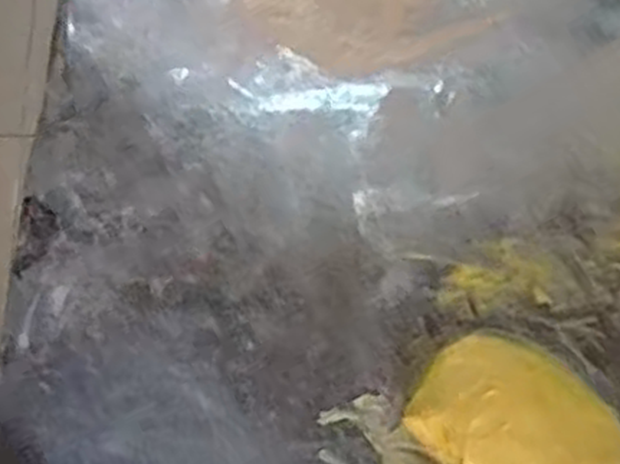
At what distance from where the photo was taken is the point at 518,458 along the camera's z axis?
1.392 ft

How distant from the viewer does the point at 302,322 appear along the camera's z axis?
450mm

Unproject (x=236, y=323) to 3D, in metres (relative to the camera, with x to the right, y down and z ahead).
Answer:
(-0.037, 0.046, 0.447)

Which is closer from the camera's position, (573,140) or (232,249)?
(232,249)

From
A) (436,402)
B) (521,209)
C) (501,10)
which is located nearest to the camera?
(436,402)

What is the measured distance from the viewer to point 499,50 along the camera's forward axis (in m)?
0.537

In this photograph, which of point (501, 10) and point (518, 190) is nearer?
point (518, 190)

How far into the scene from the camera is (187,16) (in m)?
0.532

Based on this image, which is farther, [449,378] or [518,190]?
[518,190]

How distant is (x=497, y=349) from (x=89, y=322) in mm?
201

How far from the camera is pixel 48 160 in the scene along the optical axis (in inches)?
19.02

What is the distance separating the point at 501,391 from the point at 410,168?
0.424 feet

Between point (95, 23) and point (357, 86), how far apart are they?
0.518 feet

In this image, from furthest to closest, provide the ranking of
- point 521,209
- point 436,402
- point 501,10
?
1. point 501,10
2. point 521,209
3. point 436,402

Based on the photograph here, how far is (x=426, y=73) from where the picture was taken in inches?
20.71

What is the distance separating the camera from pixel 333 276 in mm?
460

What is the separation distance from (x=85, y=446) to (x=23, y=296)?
85 mm

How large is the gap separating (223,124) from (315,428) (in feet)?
0.564

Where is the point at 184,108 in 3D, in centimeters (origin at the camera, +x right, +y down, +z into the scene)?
(-7.0, -6.9, 49.4)

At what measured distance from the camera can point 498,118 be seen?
51.5 centimetres

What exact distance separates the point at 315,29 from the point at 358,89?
48mm

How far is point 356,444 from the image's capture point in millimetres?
432

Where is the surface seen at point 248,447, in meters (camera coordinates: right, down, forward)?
(-0.030, 0.103, 0.429)
